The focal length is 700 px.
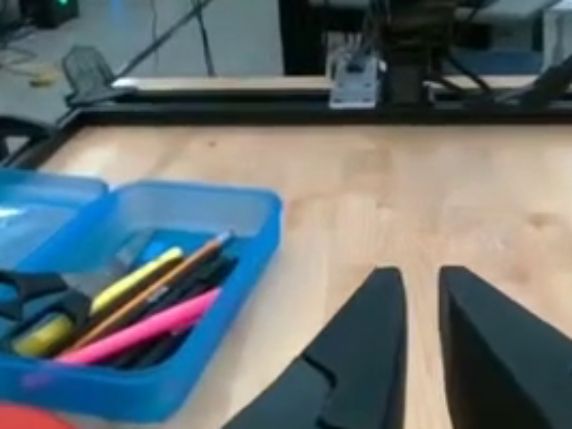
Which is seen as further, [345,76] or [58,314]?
[345,76]

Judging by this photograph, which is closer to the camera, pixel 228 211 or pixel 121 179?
pixel 228 211

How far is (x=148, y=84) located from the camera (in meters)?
0.927

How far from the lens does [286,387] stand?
6.9cm

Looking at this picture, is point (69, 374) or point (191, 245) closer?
point (69, 374)

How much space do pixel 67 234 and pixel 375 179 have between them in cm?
27.5

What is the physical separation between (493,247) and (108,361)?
0.287 meters

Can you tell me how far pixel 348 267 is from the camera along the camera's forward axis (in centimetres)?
51.4

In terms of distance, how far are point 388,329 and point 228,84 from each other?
0.868 meters

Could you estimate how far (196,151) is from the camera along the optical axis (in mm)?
728

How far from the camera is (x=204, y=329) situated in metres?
0.407

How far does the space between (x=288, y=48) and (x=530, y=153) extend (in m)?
0.671

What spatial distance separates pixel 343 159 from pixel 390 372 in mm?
619

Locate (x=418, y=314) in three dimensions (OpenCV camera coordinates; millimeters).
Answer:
(88, 65, 458)

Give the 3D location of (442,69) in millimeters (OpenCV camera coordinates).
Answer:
(178, -164, 767)

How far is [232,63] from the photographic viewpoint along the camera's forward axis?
11.265 ft

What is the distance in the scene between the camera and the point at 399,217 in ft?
1.889

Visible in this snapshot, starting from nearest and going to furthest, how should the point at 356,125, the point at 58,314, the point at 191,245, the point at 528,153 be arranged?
the point at 58,314
the point at 191,245
the point at 528,153
the point at 356,125

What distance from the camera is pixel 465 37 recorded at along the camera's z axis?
97.2 centimetres

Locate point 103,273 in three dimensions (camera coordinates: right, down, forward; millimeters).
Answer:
(-131, 42, 522)

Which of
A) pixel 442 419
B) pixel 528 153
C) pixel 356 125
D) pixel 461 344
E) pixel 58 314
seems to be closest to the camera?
pixel 461 344

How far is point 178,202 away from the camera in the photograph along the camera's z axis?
0.567m

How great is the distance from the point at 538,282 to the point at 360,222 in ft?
0.507
